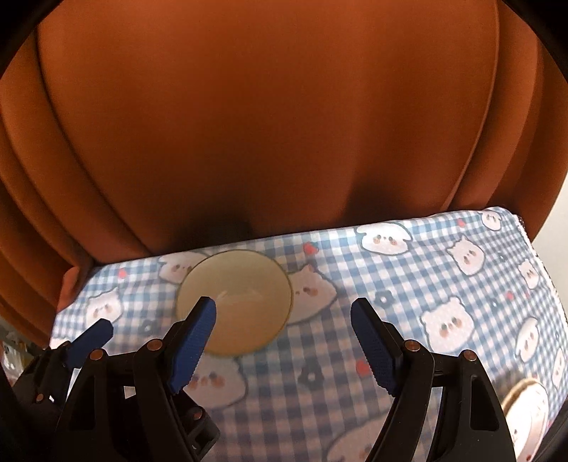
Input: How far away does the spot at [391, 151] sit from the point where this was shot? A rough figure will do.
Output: 26 centimetres
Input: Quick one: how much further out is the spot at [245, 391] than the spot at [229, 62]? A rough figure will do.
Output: 6 centimetres
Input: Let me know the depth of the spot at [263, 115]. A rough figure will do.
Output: 21 centimetres
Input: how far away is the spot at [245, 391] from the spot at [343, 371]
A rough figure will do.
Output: 12 centimetres
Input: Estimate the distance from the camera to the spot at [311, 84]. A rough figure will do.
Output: 18 centimetres
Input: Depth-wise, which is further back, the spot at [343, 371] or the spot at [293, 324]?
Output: the spot at [293, 324]
